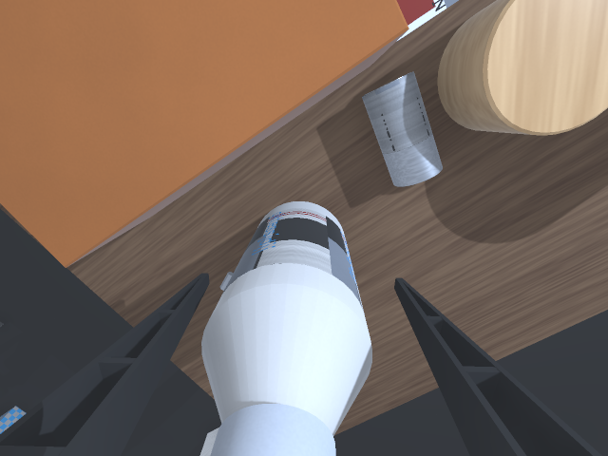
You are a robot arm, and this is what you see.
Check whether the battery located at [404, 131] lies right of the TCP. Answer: Yes.
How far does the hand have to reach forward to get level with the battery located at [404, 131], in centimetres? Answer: 4.0 cm.
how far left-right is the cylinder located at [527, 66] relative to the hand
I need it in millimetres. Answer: Right by 85 mm.
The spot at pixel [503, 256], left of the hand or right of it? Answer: Right.
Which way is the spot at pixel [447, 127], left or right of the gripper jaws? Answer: Right.
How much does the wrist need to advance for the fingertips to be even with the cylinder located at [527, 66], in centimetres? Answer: 1.7 cm.
